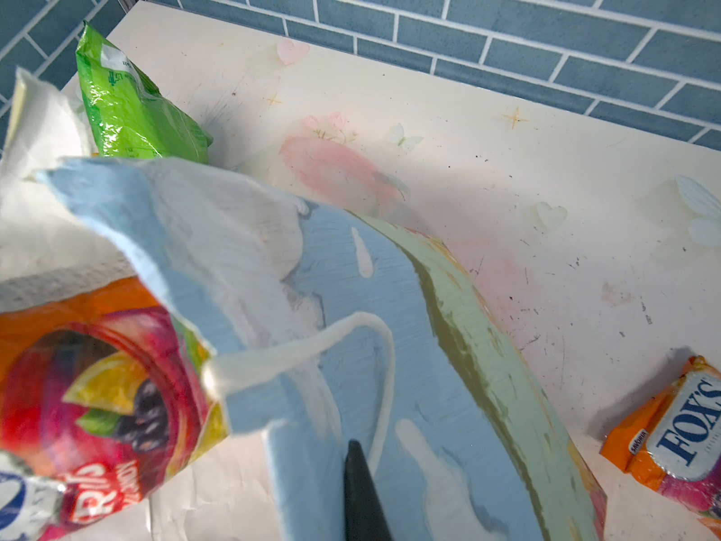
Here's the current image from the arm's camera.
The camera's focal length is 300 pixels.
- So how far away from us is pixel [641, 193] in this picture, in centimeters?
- 38.9 centimeters
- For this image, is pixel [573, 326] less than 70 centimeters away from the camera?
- yes
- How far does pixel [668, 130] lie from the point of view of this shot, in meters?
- 0.425 meters
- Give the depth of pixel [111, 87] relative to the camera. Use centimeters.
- 25.7 centimeters
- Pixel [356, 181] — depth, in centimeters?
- 39.2 centimeters
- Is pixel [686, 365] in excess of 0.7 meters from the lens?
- no
